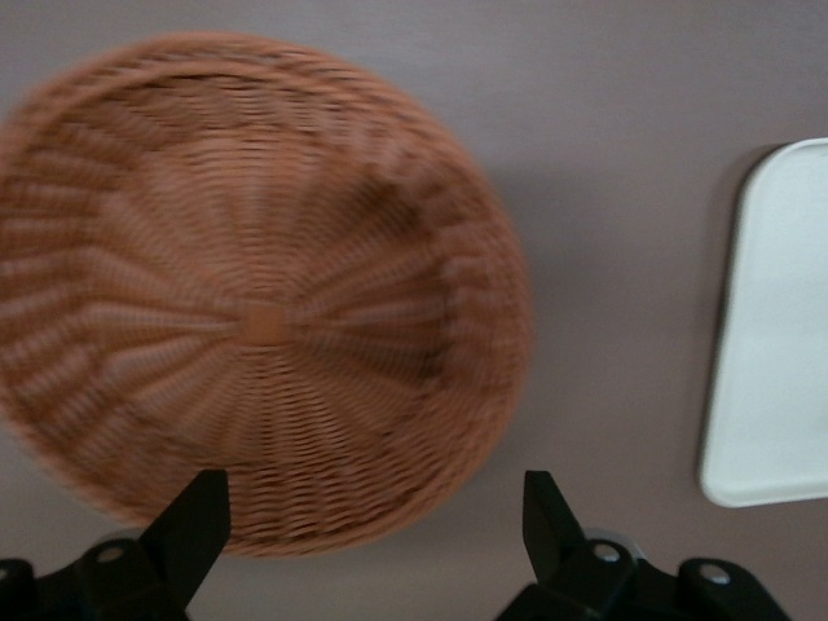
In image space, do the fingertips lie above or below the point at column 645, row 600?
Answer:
The fingertips appear above the point at column 645, row 600 in the frame.
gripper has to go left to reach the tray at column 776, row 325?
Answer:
nope
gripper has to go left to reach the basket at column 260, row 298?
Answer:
yep
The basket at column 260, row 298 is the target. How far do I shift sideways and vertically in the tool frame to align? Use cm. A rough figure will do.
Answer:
It's 8 centimetres left and 4 centimetres up in the gripper's frame.
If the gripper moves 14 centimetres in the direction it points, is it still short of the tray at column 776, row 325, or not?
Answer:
yep
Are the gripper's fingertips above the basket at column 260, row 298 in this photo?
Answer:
Nope.
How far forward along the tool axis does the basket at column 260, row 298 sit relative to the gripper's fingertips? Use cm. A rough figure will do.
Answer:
14 centimetres from the fingertips.
